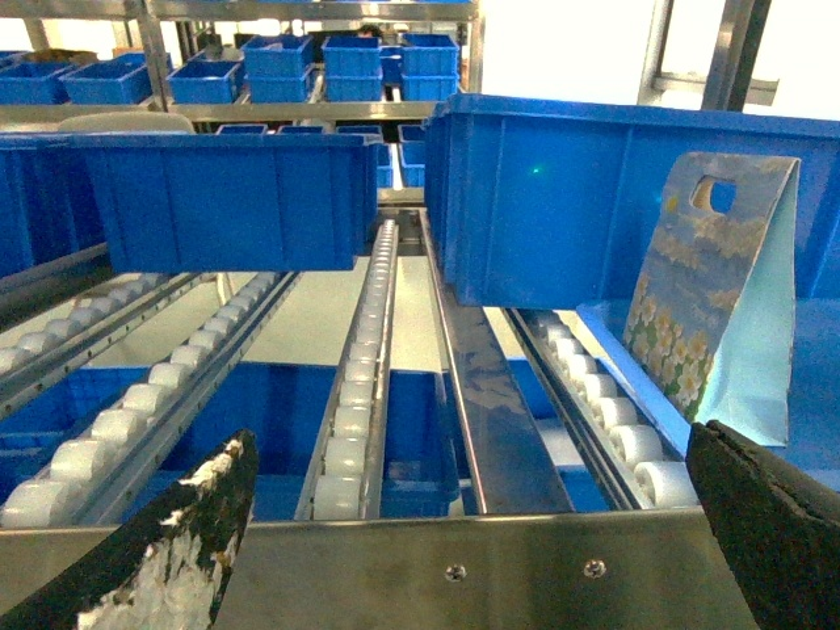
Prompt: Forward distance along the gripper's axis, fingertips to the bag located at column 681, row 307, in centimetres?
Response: 20.0 centimetres.

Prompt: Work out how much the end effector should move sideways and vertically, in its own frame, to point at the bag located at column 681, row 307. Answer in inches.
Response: Right: 5.5 inches, then down: 3.2 inches.

